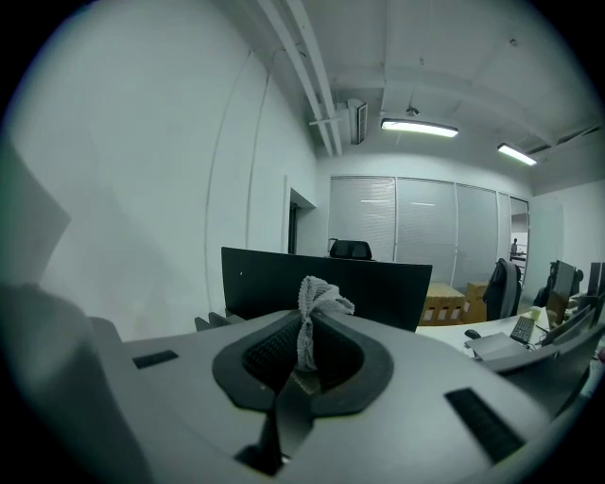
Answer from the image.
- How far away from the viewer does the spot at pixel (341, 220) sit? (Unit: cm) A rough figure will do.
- 253 centimeters
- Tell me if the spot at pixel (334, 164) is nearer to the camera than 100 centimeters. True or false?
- false
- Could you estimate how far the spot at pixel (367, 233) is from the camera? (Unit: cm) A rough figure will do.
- 239 centimeters
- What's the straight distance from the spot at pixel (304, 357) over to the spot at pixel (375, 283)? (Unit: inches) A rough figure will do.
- 11 inches
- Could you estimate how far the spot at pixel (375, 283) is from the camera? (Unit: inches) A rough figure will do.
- 13 inches
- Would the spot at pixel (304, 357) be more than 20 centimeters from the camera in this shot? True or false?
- false
